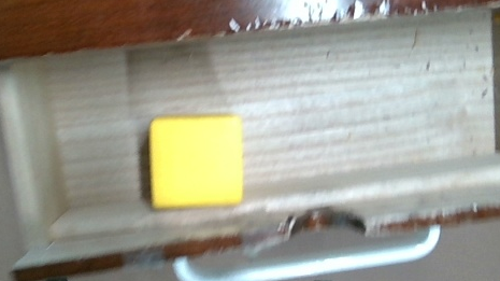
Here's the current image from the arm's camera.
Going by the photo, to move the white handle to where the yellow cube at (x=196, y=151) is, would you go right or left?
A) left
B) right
A) left
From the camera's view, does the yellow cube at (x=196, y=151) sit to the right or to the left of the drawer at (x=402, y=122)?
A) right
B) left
B) left
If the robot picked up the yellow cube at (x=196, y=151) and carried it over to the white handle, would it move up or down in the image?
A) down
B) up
A) down
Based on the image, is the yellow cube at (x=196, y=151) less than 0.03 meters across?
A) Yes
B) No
B) No
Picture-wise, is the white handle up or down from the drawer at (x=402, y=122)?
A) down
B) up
A) down
